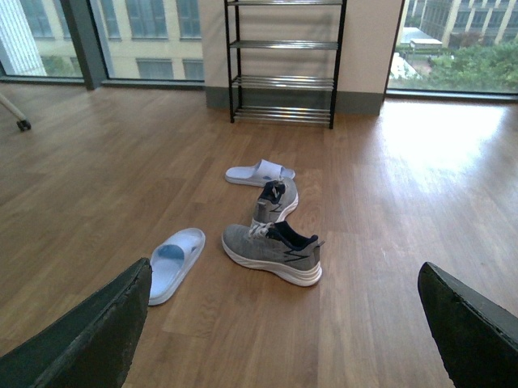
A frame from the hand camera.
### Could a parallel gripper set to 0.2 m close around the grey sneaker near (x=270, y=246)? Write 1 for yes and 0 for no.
1

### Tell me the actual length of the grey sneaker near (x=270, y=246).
around 0.25 m

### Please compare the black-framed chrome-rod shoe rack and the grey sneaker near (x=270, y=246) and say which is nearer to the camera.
the grey sneaker

